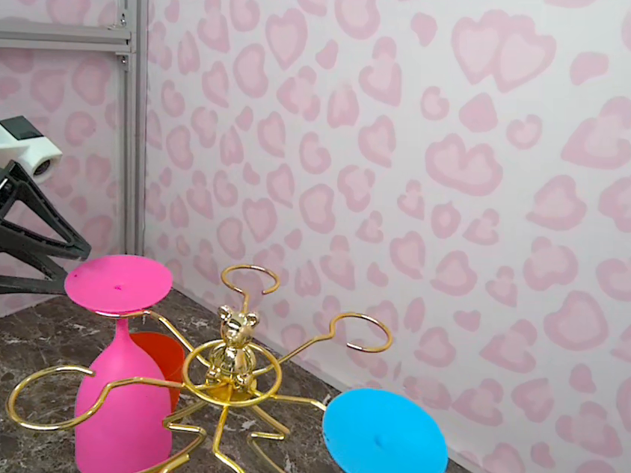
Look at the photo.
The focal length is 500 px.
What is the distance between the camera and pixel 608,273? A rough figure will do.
about 58 centimetres

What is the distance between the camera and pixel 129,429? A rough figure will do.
about 41 centimetres

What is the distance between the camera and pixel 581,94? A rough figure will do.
about 57 centimetres

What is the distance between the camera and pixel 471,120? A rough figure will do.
about 64 centimetres

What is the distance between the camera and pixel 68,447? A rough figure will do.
about 60 centimetres

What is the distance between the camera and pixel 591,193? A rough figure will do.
about 58 centimetres

